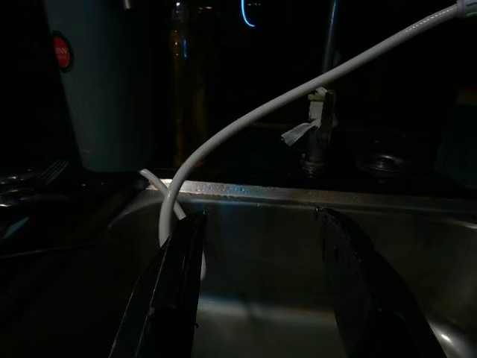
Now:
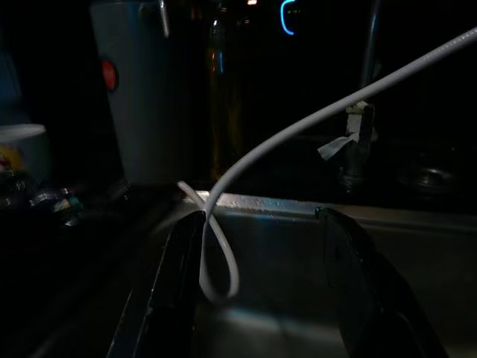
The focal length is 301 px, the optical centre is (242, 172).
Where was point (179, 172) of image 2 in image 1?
[140, 159]
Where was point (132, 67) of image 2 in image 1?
[88, 45]
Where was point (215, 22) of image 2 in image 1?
[177, 4]
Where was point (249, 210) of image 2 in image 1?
[214, 197]
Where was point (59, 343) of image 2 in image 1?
[12, 340]
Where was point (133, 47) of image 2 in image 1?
[89, 23]
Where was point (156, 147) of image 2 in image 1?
[117, 132]
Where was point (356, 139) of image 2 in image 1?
[318, 125]
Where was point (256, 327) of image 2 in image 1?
[223, 313]
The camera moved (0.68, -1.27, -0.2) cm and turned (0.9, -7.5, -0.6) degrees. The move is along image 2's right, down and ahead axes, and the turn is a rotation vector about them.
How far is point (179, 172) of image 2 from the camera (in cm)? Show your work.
Match in image 1: (140, 159)
Lens distortion: small
Without the rotation = (140, 159) rotated by (-0.9, 7.5, 0.6) degrees = (182, 163)
Parallax in y = 163 − 172 = -9 px, too small to triangulate
Depth ≈ 45.2 cm
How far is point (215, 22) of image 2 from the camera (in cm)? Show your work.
Match in image 1: (177, 4)
Lens distortion: small
Without the rotation = (177, 4) rotated by (-0.9, 7.5, 0.6) degrees = (219, 13)
Parallax in y = 13 − 22 = -9 px, too small to triangulate
Depth ≈ 39.4 cm
